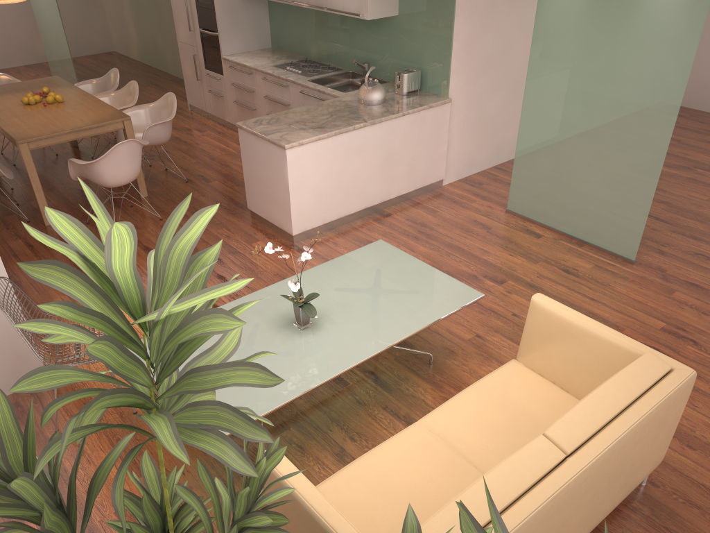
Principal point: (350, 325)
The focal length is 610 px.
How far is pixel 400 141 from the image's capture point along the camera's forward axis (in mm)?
5666

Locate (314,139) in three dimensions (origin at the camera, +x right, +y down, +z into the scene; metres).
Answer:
(-0.29, -1.52, 5.01)

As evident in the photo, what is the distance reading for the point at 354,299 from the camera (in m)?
3.66

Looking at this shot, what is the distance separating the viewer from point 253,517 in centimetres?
159

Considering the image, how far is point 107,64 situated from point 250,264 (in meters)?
7.97

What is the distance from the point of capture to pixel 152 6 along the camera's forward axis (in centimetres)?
988

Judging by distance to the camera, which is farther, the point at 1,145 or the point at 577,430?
the point at 1,145

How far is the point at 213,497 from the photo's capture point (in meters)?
1.66

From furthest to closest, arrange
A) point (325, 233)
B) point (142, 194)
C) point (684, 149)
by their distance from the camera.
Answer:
point (684, 149), point (142, 194), point (325, 233)

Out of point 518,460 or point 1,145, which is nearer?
point 518,460

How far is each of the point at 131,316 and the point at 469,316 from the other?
11.0 ft

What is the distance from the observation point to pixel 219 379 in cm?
144

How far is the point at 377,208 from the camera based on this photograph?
19.4ft

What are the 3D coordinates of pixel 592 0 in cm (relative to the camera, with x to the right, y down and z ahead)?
(178, -239, 449)

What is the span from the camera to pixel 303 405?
373cm

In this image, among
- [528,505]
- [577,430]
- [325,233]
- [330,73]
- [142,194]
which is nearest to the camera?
[528,505]

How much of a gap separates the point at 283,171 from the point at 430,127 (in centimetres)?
165

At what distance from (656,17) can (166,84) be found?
25.4 ft

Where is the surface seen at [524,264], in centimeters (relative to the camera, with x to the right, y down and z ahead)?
(144, -51, 506)

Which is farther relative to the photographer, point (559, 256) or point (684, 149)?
point (684, 149)

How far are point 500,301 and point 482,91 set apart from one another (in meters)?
2.64

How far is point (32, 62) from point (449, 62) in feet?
29.0

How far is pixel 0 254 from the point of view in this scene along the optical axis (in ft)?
17.5
